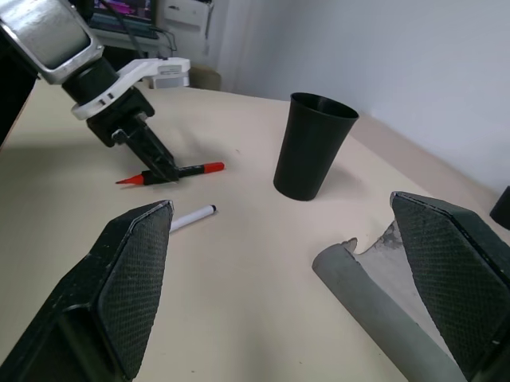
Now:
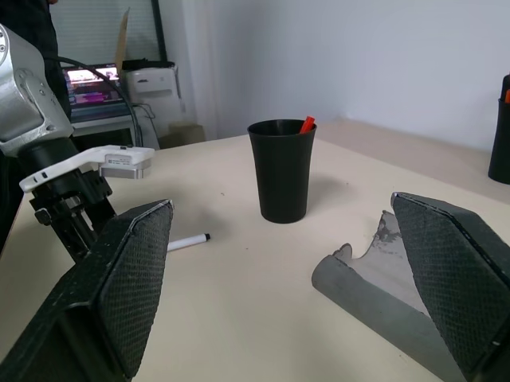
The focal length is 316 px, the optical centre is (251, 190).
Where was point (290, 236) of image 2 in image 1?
[298, 214]
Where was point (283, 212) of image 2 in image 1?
[296, 188]
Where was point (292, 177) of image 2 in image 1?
[318, 158]
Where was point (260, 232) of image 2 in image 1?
[270, 201]
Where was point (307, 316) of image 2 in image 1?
[302, 294]
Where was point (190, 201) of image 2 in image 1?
[204, 148]
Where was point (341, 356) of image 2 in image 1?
[329, 340]
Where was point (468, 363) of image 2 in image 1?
on the gripper
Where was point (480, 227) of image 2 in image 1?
on the gripper
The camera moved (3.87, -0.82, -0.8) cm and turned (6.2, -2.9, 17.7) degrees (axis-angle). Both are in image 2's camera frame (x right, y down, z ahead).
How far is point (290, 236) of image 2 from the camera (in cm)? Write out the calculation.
In image 1: (298, 214)
Lens distortion: small
Without the rotation = (298, 214) rotated by (-6.2, 2.9, -17.7) degrees = (325, 230)
Disparity in x = 325 - 290 = 35 px
Pixels from centre = 325 - 251 = 74 px
Depth = (focal length * move right - pixels from centre * move ahead) / disparity = (316 * 3.87 - 74 * (-0.8)) / 35 = (1222.92 - (-59.2)) / 35 = 1282.12 / 35 = 36.6 cm
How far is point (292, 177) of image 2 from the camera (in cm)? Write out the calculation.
In image 1: (318, 158)
Lens distortion: small
Without the rotation = (318, 158) rotated by (-6.2, 2.9, -17.7) degrees = (326, 170)
Disparity in x = 326 - 292 = 34 px
Pixels from centre = 326 - 251 = 75 px
Depth = (focal length * move right - pixels from centre * move ahead) / disparity = (316 * 3.87 - 75 * (-0.8)) / 34 = (1222.92 - (-60)) / 34 = 1282.92 / 34 = 37.7 cm
